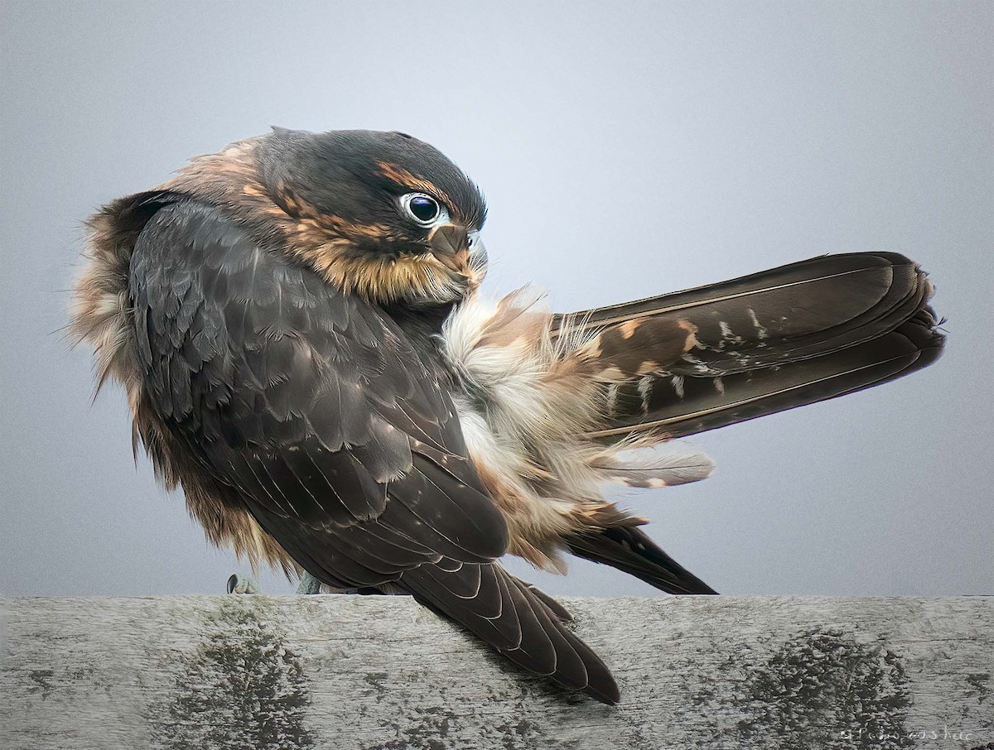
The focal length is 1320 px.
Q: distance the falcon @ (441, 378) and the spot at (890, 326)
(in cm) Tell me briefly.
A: Best guess: 13.2 centimeters.
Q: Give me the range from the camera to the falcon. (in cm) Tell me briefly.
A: Its depth is about 39.8 centimeters.
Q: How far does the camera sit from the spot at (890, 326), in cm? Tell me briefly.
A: Around 37.8 centimeters.
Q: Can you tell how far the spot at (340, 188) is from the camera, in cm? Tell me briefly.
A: 39.8 centimeters or so.
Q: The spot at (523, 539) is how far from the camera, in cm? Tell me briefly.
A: Maybe 41.1 centimeters.
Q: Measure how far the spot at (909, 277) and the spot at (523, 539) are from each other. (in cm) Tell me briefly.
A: ~13.9 centimeters
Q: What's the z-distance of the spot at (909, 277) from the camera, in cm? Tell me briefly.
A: 37.6 centimeters or so.
